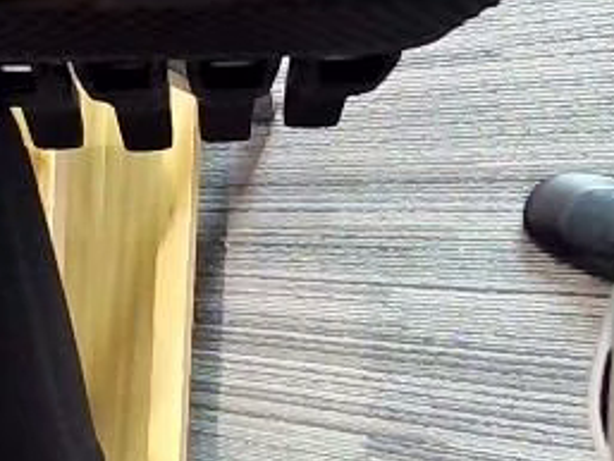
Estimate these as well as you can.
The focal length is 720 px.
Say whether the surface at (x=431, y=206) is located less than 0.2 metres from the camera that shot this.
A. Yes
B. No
B. No
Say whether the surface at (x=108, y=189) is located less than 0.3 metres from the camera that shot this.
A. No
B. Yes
A. No
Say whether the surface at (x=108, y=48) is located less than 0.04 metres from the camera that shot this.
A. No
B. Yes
A. No
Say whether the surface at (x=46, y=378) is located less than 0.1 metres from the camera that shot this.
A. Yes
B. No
A. Yes
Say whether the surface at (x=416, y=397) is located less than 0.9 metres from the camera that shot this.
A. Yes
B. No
A. Yes
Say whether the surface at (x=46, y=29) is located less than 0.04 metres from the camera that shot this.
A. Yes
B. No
B. No
